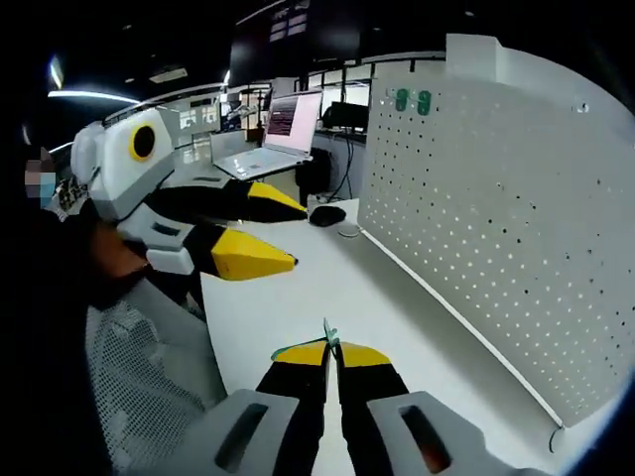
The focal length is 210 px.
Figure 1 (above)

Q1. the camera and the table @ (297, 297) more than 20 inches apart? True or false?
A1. false

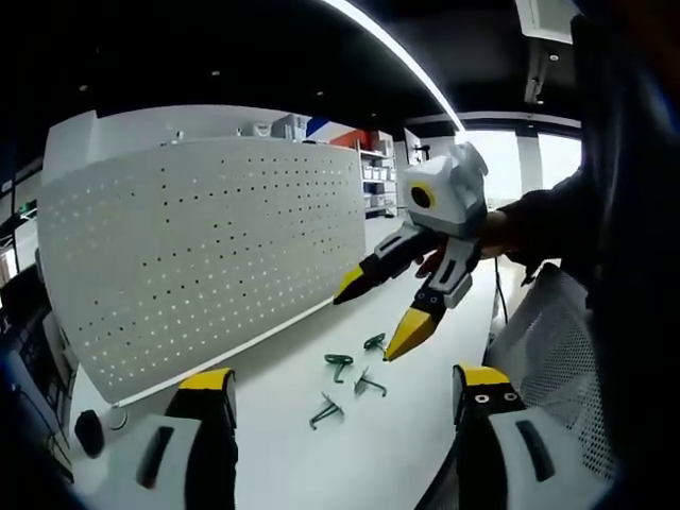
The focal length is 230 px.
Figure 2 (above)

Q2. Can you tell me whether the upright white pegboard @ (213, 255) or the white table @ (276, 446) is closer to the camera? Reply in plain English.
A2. The closer one is the white table.

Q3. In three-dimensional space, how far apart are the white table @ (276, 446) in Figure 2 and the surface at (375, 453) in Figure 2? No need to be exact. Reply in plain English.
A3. About 4 inches, straight-line.

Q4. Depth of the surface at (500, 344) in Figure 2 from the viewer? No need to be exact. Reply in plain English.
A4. The camera is 10 inches from the surface at (500, 344) in Figure 2.

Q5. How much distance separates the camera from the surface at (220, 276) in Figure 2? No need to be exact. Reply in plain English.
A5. It's about 13 inches away.

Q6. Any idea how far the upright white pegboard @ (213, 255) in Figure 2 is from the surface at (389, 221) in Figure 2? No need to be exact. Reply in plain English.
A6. I get 63 inches.

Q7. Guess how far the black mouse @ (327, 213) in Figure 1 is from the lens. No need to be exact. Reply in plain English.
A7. Looks like 22 inches.

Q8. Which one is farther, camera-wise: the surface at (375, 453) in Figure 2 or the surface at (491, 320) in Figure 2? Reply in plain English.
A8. The surface at (491, 320) in Figure 2 is deeper.

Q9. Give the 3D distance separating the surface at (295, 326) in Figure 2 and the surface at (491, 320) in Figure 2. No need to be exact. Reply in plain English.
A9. Just about 16 inches.

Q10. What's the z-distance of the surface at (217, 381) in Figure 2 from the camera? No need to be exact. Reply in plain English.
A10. Maybe 3 inches.

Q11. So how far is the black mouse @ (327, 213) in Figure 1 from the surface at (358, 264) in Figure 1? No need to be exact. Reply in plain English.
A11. I get 7 inches.

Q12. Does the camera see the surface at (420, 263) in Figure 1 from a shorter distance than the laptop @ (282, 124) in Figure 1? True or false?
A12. true

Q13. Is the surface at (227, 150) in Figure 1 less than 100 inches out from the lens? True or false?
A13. false

